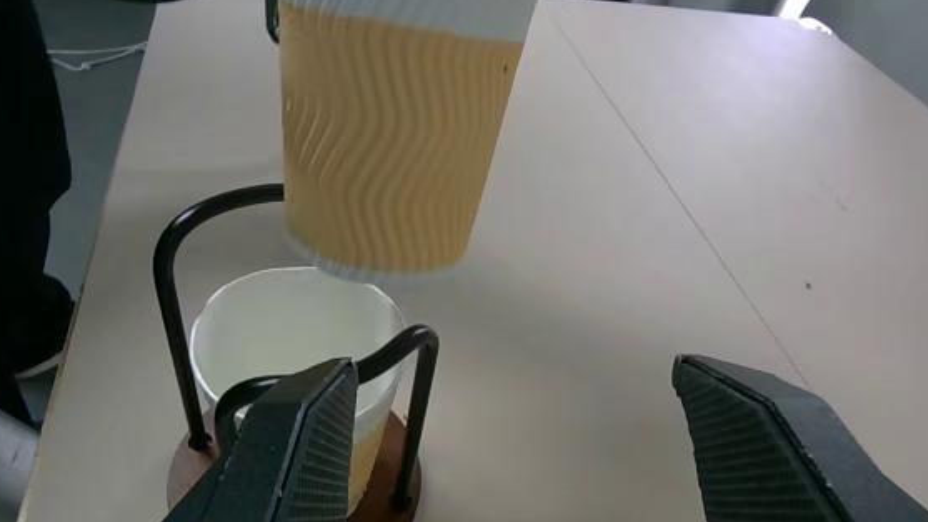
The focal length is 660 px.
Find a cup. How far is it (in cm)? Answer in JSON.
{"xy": [405, 14], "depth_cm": 15.3}
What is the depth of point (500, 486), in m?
0.300
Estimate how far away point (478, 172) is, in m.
0.188
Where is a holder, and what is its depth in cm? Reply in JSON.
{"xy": [419, 339], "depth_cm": 19.7}
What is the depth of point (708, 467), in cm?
9.3
